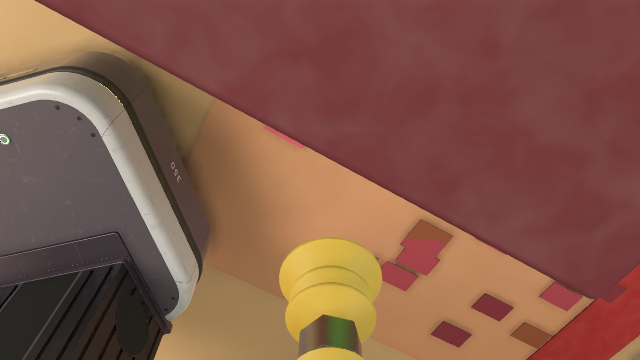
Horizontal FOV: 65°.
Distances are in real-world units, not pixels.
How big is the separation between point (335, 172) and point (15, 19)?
0.746 metres

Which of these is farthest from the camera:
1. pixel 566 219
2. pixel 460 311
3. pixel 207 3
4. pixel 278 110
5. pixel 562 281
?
pixel 460 311

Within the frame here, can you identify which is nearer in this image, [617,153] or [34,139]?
[617,153]

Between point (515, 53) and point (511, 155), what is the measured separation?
75mm

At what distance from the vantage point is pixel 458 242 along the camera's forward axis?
4.211 ft

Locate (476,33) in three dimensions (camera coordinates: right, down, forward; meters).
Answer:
(0.101, -0.094, 0.326)

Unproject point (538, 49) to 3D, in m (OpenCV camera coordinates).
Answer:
(0.143, -0.085, 0.330)

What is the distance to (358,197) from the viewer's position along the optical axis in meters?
1.223

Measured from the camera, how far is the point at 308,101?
1.147 ft

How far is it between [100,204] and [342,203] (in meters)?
0.546

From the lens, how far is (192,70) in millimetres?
340

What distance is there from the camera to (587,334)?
1.425m

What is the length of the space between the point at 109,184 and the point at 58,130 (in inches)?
4.99

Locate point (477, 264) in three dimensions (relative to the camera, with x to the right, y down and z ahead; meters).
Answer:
(0.411, 0.221, 1.317)

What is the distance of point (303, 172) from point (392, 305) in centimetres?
47.8

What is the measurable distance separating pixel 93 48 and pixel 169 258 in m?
0.469

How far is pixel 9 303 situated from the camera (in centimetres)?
96.9

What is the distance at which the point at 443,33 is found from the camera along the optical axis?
32.6 cm

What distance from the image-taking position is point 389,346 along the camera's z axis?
57.79 inches

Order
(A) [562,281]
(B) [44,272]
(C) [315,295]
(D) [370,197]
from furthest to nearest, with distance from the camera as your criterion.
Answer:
(D) [370,197] > (B) [44,272] > (A) [562,281] > (C) [315,295]

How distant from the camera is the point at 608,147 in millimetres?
363

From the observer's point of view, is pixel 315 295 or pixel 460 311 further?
pixel 460 311
